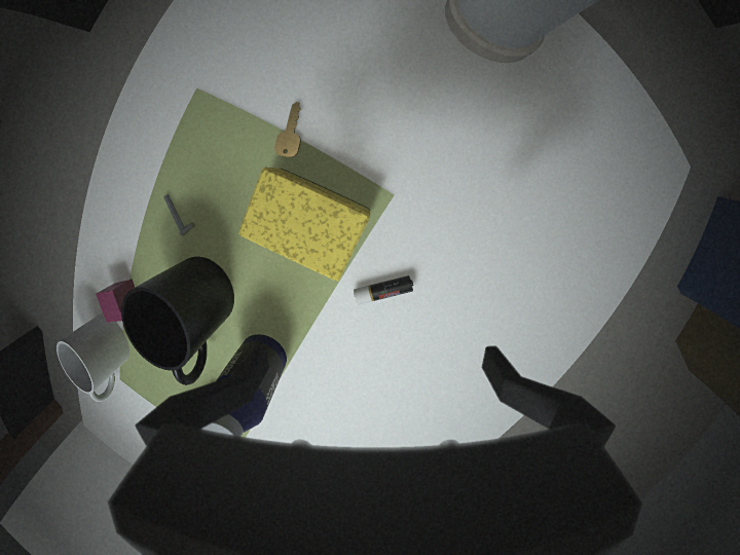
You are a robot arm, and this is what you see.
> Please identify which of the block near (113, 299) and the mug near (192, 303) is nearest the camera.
mug
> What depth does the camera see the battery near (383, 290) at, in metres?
0.250
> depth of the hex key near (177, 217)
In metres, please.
0.238
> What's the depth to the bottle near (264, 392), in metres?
0.224
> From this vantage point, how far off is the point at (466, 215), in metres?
0.242
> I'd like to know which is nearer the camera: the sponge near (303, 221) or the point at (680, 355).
sponge near (303, 221)
